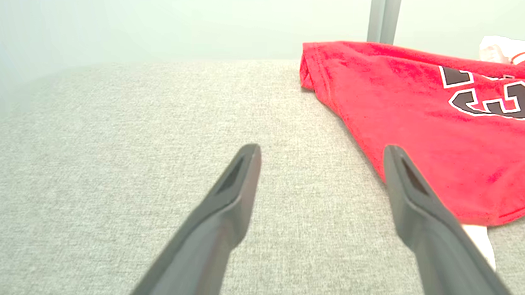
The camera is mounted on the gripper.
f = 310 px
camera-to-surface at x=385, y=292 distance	0.16 metres
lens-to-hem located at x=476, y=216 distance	0.17 metres
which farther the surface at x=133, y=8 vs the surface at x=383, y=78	the surface at x=133, y=8
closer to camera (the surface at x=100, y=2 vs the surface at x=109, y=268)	the surface at x=109, y=268
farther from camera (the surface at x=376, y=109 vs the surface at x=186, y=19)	the surface at x=186, y=19
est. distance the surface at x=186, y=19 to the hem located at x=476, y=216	0.63 metres
